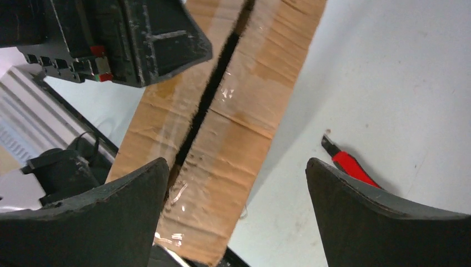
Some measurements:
Q1. Would the gripper still be short of the black-and-red utility knife after advancing 7 centimeters in the direction it points?
A1. Yes

Q2. Does reaching the black-and-red utility knife mean moving the hand left or right?
A2. Right

